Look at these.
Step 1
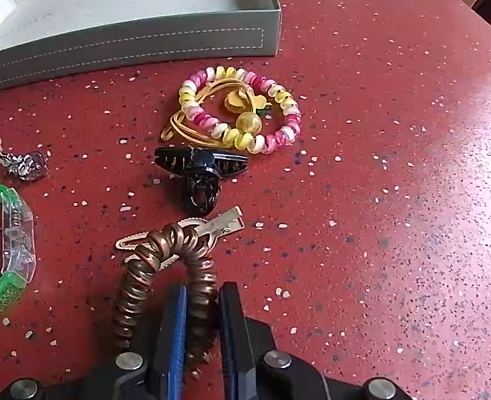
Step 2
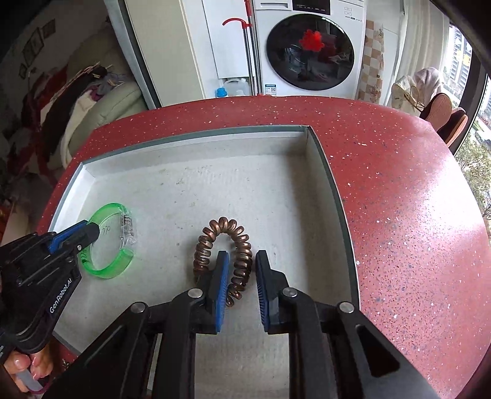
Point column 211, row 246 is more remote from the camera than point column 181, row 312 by 2.7 in.
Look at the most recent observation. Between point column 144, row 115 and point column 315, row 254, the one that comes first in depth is point column 315, row 254.
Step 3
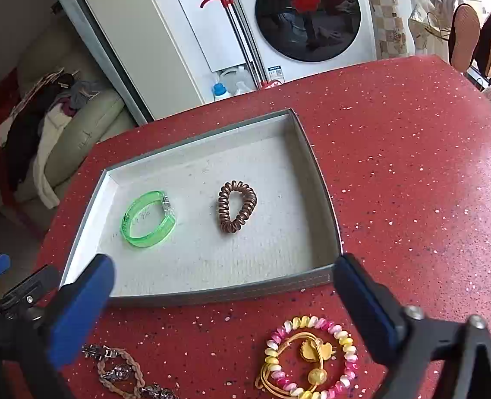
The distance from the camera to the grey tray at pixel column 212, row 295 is 7.8 in.
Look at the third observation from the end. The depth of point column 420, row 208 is 6.3 in.
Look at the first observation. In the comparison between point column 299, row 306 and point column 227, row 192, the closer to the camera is point column 299, row 306.
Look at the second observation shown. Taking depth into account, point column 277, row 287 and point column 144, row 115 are 14.1 in apart.
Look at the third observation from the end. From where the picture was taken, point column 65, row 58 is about 7.8 in away.
